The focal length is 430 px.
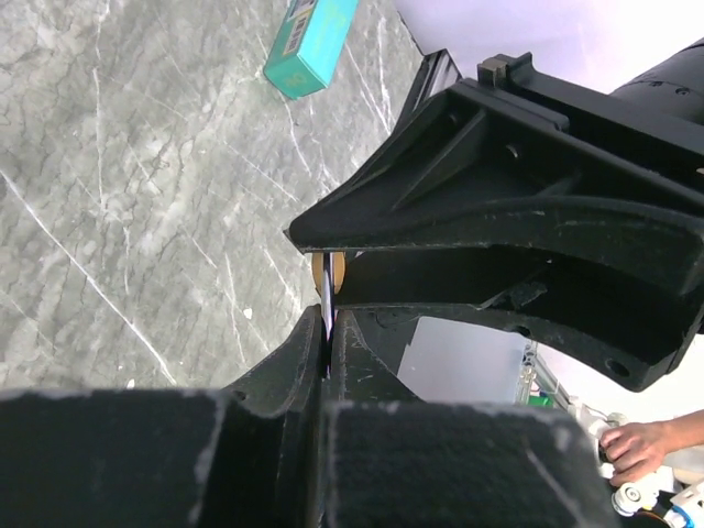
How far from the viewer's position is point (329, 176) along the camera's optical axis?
447mm

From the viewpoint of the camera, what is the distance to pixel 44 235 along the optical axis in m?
0.261

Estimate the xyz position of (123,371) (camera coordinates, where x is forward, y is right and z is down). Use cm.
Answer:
(29.4, -15.6, 7.2)

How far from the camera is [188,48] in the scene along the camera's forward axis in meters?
0.331

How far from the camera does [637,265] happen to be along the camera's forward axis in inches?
4.09

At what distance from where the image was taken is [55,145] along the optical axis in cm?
26.6

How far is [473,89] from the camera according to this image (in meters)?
0.145

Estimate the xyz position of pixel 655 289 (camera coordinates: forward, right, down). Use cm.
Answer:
(12.5, 9.0, 0.7)

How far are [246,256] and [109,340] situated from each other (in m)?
0.125

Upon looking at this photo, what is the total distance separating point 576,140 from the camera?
11.4cm

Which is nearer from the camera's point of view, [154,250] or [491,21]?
[154,250]

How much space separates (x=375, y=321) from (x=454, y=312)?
336 mm

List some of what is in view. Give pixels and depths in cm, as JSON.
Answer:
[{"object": "key", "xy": [328, 300], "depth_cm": 14.2}]

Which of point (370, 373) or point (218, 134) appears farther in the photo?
point (218, 134)

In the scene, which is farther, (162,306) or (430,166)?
(162,306)

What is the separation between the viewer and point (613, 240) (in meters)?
0.104

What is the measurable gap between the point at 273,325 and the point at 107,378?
0.465 ft

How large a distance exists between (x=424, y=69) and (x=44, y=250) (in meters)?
0.521
